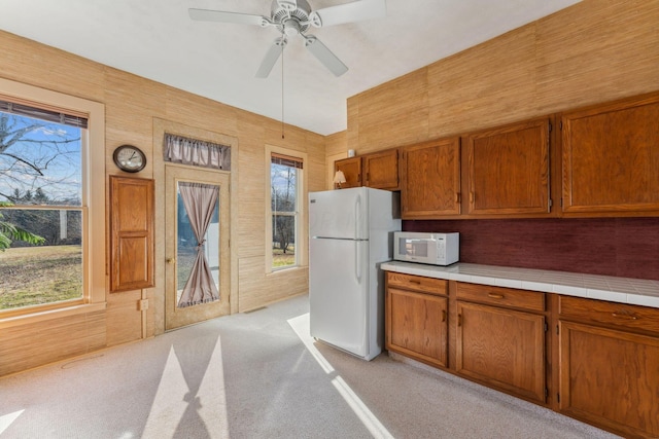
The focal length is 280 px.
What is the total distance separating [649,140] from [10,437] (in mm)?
4437

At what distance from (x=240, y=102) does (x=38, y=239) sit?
2.66 meters

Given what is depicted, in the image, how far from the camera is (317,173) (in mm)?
5164

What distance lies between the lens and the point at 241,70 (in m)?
3.00

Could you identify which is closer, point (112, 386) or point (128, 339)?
point (112, 386)

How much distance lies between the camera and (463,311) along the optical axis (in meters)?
2.23

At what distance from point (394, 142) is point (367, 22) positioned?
1.26 m

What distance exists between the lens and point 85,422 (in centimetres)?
187

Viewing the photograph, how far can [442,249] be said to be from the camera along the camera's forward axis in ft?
8.20

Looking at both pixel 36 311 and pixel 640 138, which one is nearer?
pixel 640 138

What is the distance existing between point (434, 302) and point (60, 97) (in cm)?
397

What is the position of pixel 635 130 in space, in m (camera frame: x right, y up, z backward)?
(1.97, 0.58, -1.78)

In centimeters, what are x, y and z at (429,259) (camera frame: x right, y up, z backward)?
(93, -37, -257)

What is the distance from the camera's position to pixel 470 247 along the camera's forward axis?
9.02ft

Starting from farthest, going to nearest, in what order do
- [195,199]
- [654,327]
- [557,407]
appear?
[195,199]
[557,407]
[654,327]

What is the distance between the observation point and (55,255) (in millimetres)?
2684

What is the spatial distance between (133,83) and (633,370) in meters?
4.85

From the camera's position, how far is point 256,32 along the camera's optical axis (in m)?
2.39

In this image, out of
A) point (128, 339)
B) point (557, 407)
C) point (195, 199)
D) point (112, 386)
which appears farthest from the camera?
point (195, 199)

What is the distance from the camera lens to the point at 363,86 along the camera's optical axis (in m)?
3.37

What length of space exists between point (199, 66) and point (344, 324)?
3091 millimetres

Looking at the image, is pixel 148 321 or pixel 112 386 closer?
pixel 112 386

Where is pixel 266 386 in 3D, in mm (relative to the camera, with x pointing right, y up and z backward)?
(-522, -1376, -2277)
